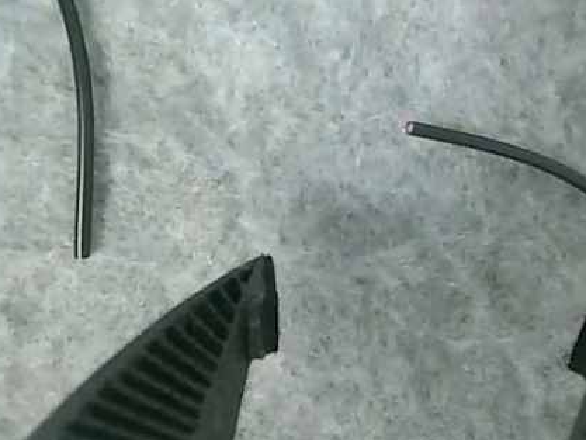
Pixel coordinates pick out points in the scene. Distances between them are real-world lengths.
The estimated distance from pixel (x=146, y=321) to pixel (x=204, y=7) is 0.075 m.
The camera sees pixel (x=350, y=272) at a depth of 0.159 m.
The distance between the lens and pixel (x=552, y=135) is 0.162 m.
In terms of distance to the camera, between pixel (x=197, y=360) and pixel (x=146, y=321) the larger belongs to pixel (x=146, y=321).
